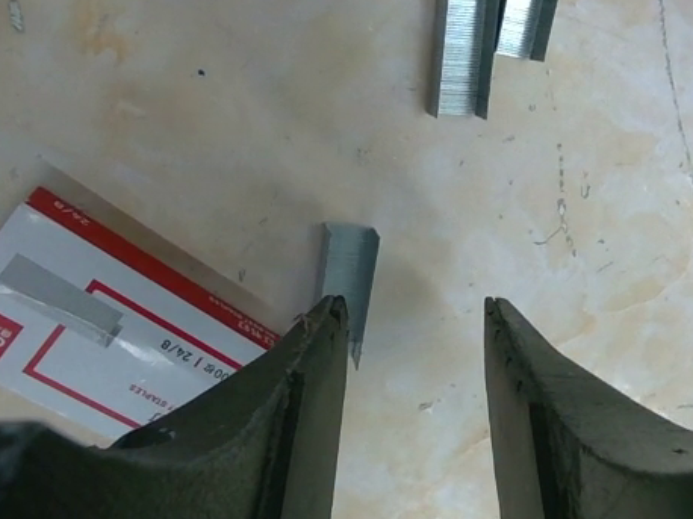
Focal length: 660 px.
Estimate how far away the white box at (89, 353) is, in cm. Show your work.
Actual size ~ 4.0 cm
Edges: (55, 409), (151, 256)
Apparent size = sqrt((151 - 55)**2 + (409 - 256)**2) = 181 px
Distance from the camera = focal length * actual size / apparent size = 660 * 4.0 / 181 = 14.6 cm
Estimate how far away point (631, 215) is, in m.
0.181
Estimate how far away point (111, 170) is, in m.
0.144
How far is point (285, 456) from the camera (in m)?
0.076
